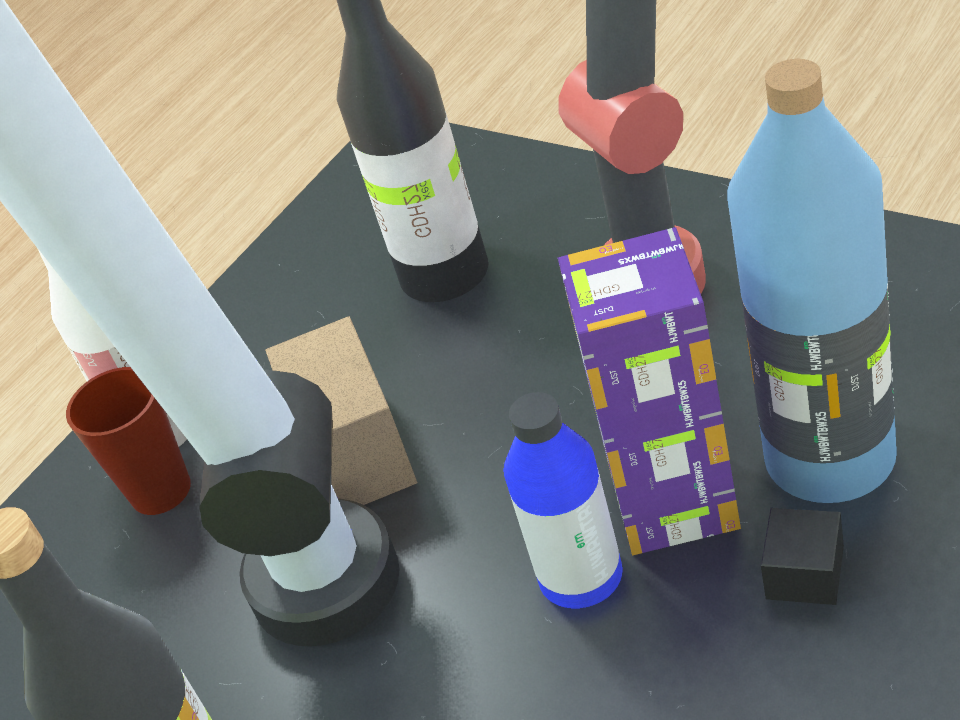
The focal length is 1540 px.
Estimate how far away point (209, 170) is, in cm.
261.3
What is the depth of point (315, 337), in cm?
112.8
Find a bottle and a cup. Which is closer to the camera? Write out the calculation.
Bottle: at (815, 294), depth ≈ 89.1 cm
Cup: at (131, 446), depth ≈ 109.0 cm
Compare the depths: 89.1 < 109.0
Closer to the camera: bottle
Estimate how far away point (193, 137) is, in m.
2.698
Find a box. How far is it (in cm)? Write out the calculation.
Position in the image: (355, 411)
Edges: (307, 333), (377, 498)
Span in the image = √((377 − 307)² + (498 − 333)²) = 179 px
True span ≈ 13.2 cm
Depth = focal length × true span ÷ span in the image = 1540 × 13.2 ÷ 179 = 113.6 cm
